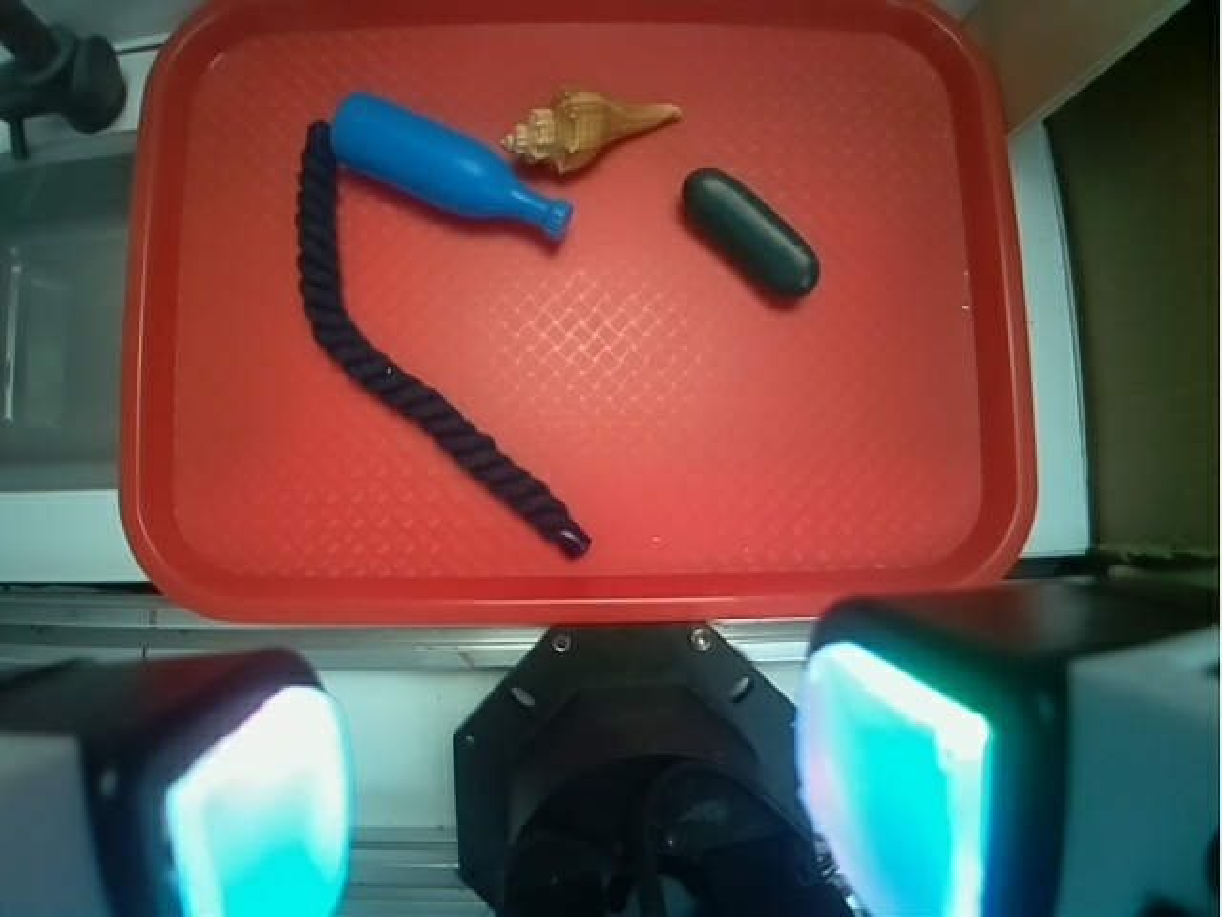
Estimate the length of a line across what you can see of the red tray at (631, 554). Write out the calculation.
Real size ~ 40.4 cm
Edges: (126, 312), (1022, 312)
Apparent size = 1022 - 126 = 896 px
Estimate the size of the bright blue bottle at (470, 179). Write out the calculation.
Real size ~ 11.1 cm
Edges: (332, 117), (567, 223)
Apparent size = sqrt((567 - 332)**2 + (223 - 117)**2) = 258 px
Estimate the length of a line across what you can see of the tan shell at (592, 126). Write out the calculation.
Real size ~ 2.7 cm
Edges: (574, 90), (604, 149)
Apparent size = sqrt((604 - 574)**2 + (149 - 90)**2) = 66 px
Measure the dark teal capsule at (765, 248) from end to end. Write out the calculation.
Real size ~ 7.3 cm
Edges: (688, 175), (811, 291)
Apparent size = sqrt((811 - 688)**2 + (291 - 175)**2) = 169 px
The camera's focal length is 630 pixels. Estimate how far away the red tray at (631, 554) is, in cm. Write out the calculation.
Distance = focal length * real size / apparent size = 630 * 40.4 / 896 = 28.4 cm
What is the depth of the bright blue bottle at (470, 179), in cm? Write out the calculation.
Distance = focal length * real size / apparent size = 630 * 11.1 / 258 = 27.1 cm
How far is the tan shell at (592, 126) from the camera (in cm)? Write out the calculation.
Distance = focal length * real size / apparent size = 630 * 2.7 / 66 = 25.8 cm
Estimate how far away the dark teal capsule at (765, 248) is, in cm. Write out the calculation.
Distance = focal length * real size / apparent size = 630 * 7.3 / 169 = 27.2 cm
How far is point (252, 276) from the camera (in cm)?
28.0
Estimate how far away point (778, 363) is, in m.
0.286
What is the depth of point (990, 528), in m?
0.279
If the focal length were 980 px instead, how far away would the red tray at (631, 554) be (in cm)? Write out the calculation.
Distance = focal length * real size / apparent size = 980 * 40.4 / 896 = 44.2 cm
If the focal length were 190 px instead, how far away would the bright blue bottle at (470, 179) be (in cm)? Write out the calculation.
Distance = focal length * real size / apparent size = 190 * 11.1 / 258 = 8.2 cm
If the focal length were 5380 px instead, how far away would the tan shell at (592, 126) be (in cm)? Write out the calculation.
Distance = focal length * real size / apparent size = 5380 * 2.7 / 66 = 220.1 cm
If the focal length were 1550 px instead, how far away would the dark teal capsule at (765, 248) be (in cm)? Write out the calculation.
Distance = focal length * real size / apparent size = 1550 * 7.3 / 169 = 67.0 cm
